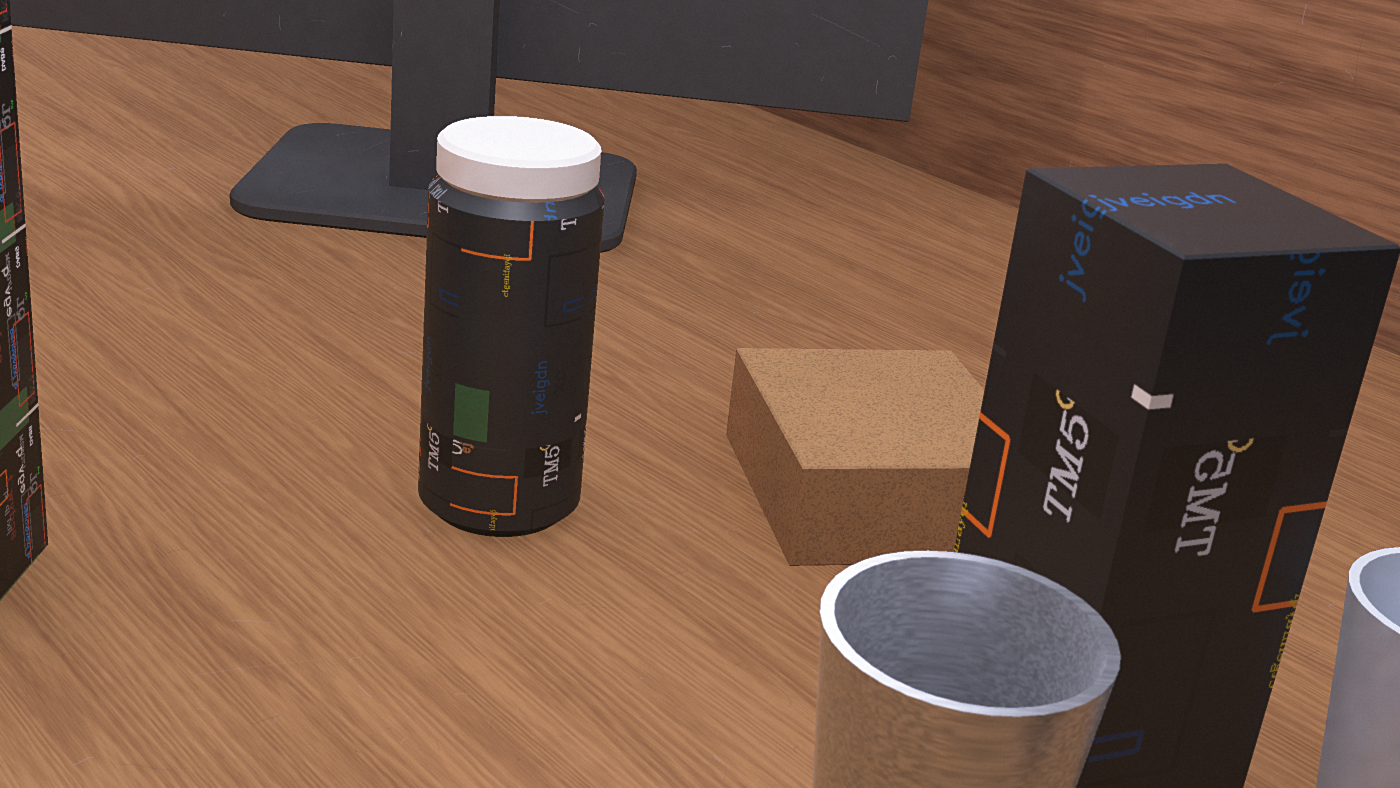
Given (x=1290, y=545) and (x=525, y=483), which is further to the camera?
(x=525, y=483)

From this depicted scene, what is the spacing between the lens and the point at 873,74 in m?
0.943

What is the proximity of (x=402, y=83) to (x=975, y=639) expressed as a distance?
24.00 inches

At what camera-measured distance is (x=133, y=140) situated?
101.3 cm

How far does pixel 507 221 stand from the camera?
1.846ft

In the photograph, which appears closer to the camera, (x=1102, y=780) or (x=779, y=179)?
(x=1102, y=780)

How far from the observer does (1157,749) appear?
461 mm

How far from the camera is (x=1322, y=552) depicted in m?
0.677

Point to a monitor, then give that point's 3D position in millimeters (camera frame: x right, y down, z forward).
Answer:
(515,44), at (-105, -199, 942)

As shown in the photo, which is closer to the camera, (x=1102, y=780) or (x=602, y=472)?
(x=1102, y=780)

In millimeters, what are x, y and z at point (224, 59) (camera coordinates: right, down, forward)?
(-347, -244, 1208)

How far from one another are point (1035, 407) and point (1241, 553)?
66 mm

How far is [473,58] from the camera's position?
0.919m

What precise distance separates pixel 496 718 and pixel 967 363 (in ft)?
1.250

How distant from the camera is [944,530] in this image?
24.79 inches

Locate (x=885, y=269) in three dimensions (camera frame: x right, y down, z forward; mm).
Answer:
(105, -71, 938)

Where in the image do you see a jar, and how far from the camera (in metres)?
(508, 323), 0.578 metres

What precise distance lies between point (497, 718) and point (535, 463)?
0.116 m

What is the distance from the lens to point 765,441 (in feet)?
2.151
